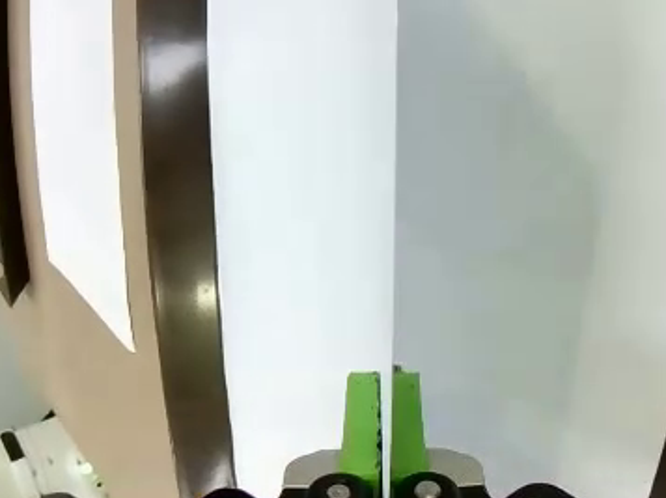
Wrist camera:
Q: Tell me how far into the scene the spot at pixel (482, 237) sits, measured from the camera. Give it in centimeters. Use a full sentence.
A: The spot at pixel (482, 237) sits 17.9 centimeters from the camera.
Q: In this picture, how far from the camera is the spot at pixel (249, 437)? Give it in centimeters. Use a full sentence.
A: In this image, the depth of the spot at pixel (249, 437) is roughly 32.3 centimeters.
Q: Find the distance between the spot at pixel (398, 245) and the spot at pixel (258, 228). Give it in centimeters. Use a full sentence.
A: The spot at pixel (398, 245) and the spot at pixel (258, 228) sit about 8.1 centimeters from each other.
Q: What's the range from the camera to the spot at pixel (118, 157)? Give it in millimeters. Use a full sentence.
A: The spot at pixel (118, 157) sits 398 millimeters from the camera.
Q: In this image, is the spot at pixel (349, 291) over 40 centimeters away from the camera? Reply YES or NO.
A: NO
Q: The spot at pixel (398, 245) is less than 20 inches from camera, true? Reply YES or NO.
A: YES
